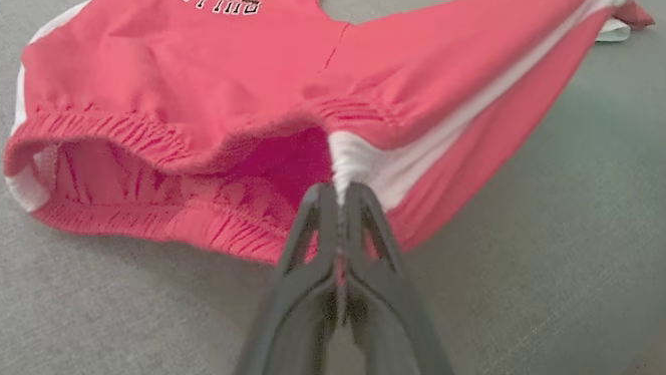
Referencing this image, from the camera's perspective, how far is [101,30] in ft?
0.973

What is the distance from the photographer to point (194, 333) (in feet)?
0.664

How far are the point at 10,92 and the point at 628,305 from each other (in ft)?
1.232

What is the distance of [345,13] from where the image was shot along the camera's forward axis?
39.6 centimetres

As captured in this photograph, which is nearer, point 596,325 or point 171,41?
point 596,325

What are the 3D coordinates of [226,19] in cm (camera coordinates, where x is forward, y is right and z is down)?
(33.4, -7.4, -11.7)

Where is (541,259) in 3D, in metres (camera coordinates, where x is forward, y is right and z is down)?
(0.276, 0.117, 0.040)

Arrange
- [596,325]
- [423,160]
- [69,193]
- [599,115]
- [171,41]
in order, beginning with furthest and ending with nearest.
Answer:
[599,115]
[171,41]
[596,325]
[69,193]
[423,160]

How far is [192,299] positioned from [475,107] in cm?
14.0

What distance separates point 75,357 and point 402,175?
145mm

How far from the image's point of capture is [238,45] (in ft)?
0.995

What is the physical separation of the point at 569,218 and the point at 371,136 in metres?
0.227

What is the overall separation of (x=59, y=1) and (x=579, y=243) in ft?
1.305

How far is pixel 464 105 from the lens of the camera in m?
0.145

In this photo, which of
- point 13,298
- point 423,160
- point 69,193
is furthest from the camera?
point 69,193

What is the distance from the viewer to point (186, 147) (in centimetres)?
18.2

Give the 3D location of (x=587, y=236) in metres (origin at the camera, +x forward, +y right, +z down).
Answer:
(0.298, 0.155, 0.030)

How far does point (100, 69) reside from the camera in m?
0.256

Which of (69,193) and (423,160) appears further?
(69,193)

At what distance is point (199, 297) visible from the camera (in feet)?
0.694

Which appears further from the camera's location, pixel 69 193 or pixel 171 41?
pixel 171 41

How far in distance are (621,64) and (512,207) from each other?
10.05 inches

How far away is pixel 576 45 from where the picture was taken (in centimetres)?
19.0
